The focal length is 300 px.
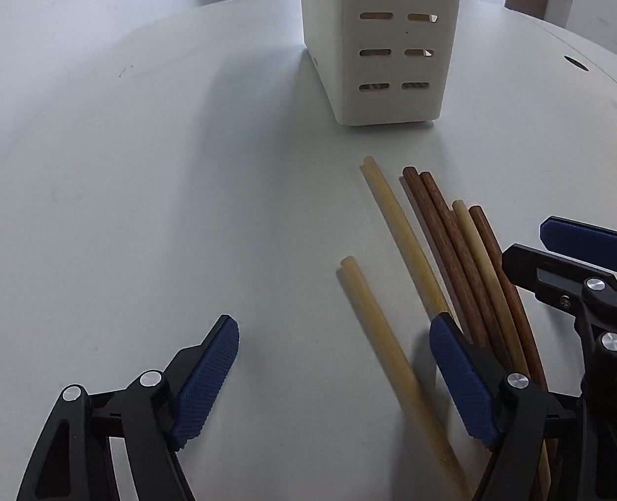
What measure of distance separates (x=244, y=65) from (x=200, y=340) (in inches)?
10.65

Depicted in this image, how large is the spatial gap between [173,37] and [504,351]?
606mm

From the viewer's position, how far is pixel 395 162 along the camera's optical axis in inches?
6.43

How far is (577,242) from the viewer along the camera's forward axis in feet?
0.32

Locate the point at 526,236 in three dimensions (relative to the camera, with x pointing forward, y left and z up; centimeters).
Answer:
(12.8, -11.3, 0.7)

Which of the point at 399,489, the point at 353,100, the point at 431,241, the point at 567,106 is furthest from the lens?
the point at 567,106

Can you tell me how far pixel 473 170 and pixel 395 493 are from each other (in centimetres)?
16.9

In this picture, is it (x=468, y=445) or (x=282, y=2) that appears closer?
(x=468, y=445)

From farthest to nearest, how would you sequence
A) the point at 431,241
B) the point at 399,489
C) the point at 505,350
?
the point at 431,241
the point at 505,350
the point at 399,489

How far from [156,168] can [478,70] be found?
31.3 cm

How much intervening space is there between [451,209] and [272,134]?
0.397ft

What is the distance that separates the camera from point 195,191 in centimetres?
16.4

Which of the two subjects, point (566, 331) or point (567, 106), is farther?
point (567, 106)

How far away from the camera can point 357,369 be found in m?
0.10

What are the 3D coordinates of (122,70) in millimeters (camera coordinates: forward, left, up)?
(340, 296, 273)

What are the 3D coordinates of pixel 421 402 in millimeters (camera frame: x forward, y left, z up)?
(95, -40, -56)

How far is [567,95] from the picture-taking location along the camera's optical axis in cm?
22.2

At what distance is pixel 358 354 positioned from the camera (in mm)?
109

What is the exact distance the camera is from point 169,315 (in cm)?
12.4

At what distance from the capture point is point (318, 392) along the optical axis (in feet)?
0.33

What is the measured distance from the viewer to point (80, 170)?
0.653 ft

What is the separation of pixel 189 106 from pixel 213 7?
0.58 meters
